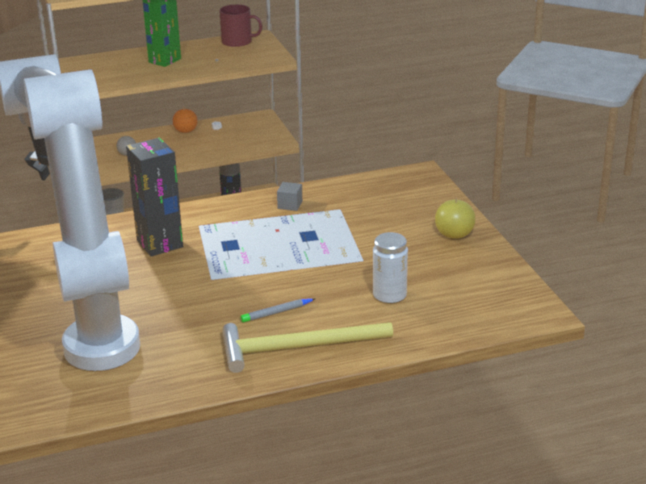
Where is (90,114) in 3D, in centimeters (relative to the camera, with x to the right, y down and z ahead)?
(-37.4, -20.6, 190.6)

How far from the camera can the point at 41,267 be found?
230.4cm

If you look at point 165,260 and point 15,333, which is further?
point 165,260

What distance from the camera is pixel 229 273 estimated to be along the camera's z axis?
2.27 meters

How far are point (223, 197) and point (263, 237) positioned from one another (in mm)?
196

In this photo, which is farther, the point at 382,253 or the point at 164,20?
the point at 164,20

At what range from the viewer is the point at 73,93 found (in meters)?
1.89

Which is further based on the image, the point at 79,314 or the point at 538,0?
the point at 538,0

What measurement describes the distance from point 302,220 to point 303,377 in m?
0.53

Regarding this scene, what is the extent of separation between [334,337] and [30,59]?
2.517 ft

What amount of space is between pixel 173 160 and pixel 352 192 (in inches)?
17.89

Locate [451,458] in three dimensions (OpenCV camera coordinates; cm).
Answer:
(33.2, 55.9, 305.9)

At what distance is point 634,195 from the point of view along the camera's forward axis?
4.25m

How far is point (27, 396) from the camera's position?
1957mm

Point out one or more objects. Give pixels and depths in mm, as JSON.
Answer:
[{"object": "hammer", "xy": [295, 340], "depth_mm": 2046}, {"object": "jar", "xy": [390, 268], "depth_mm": 2130}]

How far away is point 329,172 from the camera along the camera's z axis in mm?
4444

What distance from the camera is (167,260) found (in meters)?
2.32

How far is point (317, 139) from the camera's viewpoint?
4688 millimetres
